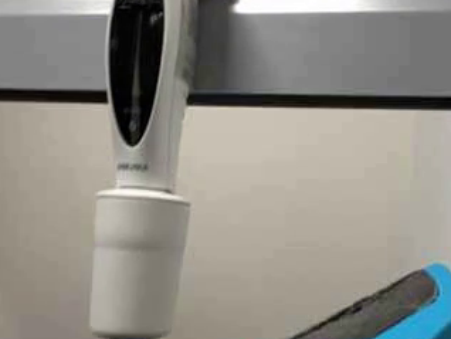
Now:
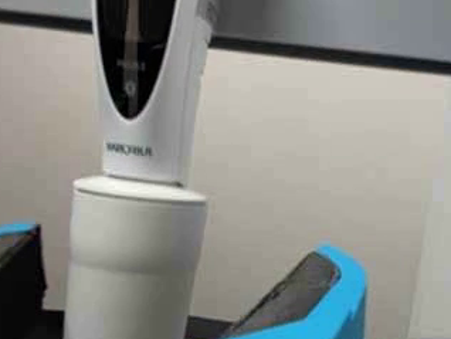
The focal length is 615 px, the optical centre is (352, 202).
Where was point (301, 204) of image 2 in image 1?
[309, 271]
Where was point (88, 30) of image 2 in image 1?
[105, 99]
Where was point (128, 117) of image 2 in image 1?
[131, 145]
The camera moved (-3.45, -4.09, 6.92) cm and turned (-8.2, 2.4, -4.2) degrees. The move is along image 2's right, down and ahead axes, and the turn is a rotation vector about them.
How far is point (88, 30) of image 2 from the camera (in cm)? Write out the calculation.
In image 1: (105, 99)
Lens distortion: small
Without the rotation = (105, 99) rotated by (8.2, -2.4, 4.2) degrees = (77, -17)
Disparity in y = -17 − 30 = -47 px
Pixels from centre = -17 − 202 = -219 px
Depth = (focal length × move down − pixels from centre × move ahead) / disparity = (615 × (-4.09) − (-219) × 6.92) / (-47) = (-2515.35 − (-1515.48)) / (-47) = -999.87 / (-47) = 21.3 cm
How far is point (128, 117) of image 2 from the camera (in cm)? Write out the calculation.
In image 1: (131, 145)
Lens distortion: small
Without the rotation = (131, 145) rotated by (8.2, -2.4, 4.2) degrees = (103, 35)
Disparity in y = 35 − 117 = -82 px
Pixels from centre = 35 − 202 = -167 px
Depth = (focal length × move down − pixels from centre × move ahead) / disparity = (615 × (-4.09) − (-167) × 6.92) / (-82) = (-2515.35 − (-1155.64)) / (-82) = -1359.71 / (-82) = 16.6 cm
